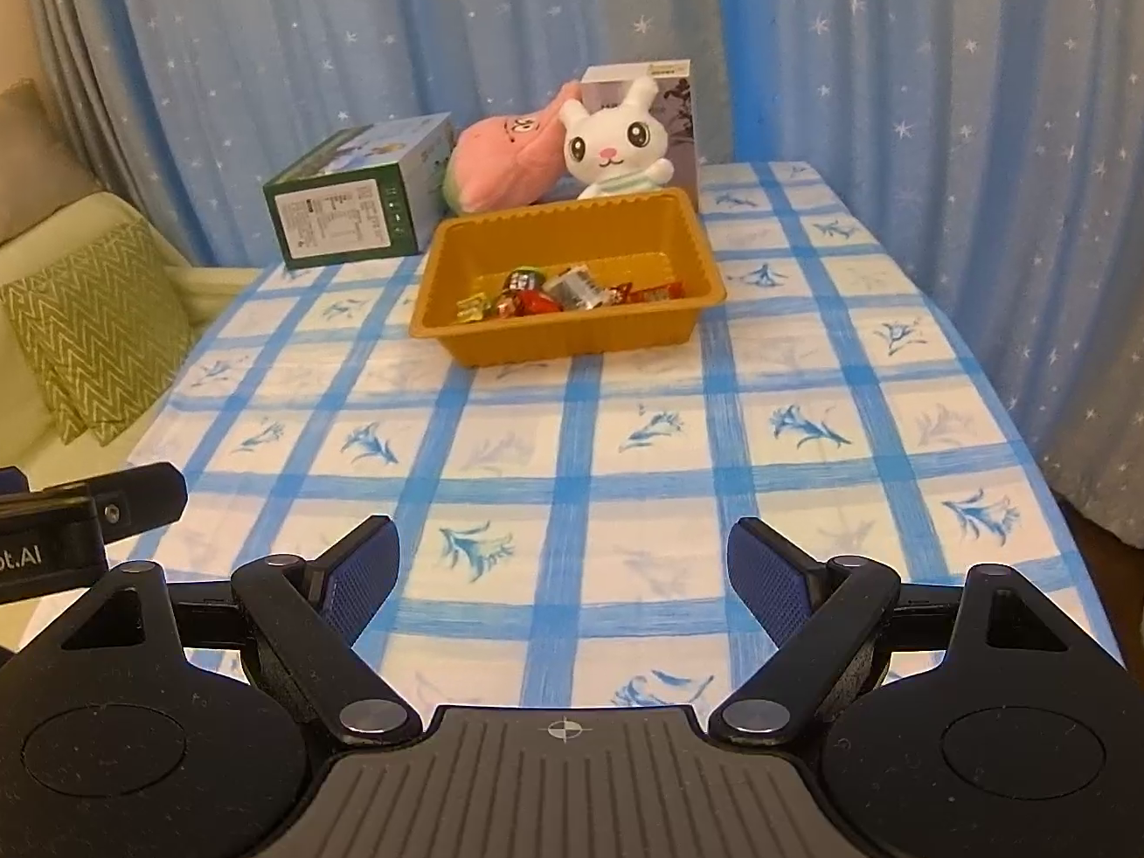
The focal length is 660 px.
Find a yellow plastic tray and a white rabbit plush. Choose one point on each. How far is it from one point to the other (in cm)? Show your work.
Yellow plastic tray: at (645, 238), depth ≈ 70.2 cm
White rabbit plush: at (616, 147), depth ≈ 70.6 cm
Difference across the image ≈ 11.1 cm
Depth difference = 70.6 - 70.2 = 0.4 cm
Total distance = √(difference across the image² + depth difference²) = √(11.1² + 0.4²) = 11.1 cm
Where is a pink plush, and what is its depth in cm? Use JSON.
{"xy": [504, 162], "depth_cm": 80.4}
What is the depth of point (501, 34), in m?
0.97
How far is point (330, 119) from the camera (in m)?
1.14
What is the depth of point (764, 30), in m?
0.85
